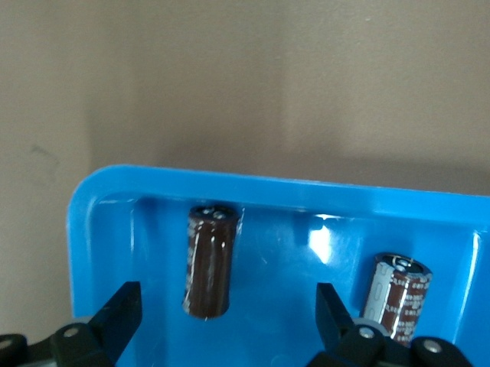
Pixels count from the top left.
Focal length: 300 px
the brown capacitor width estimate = 24 millimeters.
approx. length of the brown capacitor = 66 millimeters.
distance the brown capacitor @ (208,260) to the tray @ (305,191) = 63 millimeters.
